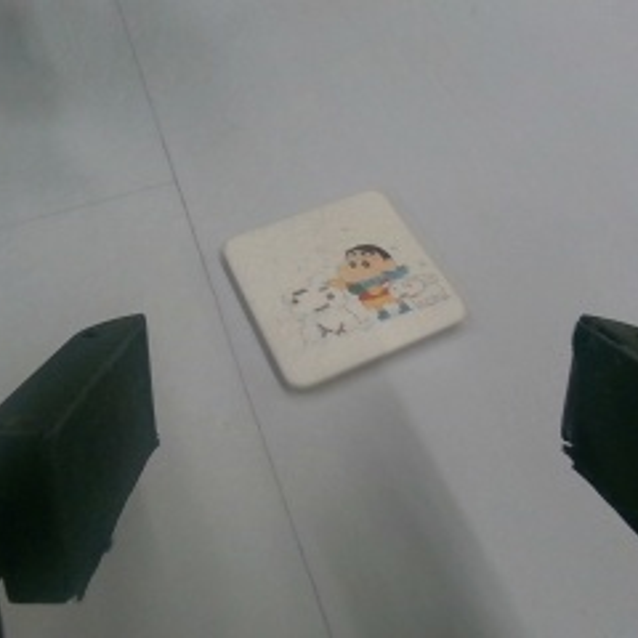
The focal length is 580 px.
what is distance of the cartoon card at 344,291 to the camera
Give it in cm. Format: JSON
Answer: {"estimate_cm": 17.0}
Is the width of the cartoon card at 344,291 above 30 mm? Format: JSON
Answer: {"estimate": true}
